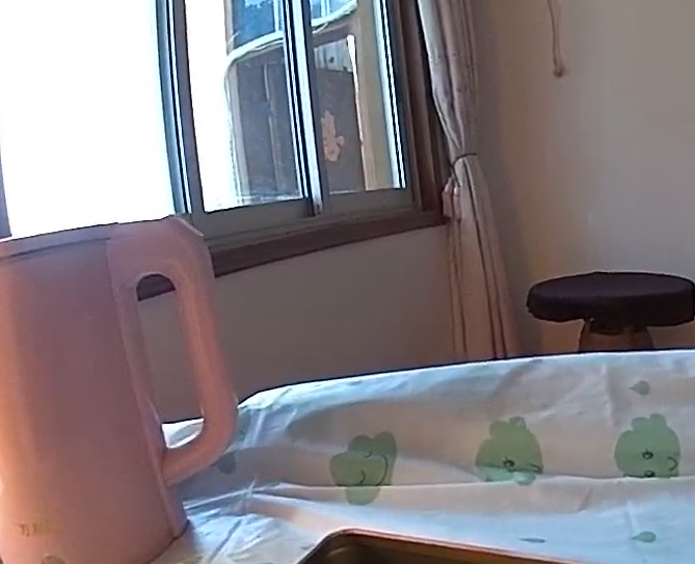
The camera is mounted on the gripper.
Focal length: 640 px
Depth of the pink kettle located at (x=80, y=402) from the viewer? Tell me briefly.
In this image, the depth of the pink kettle located at (x=80, y=402) is roughly 13.7 inches.
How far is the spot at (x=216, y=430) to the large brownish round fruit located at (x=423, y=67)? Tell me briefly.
I can't find the large brownish round fruit in this picture.
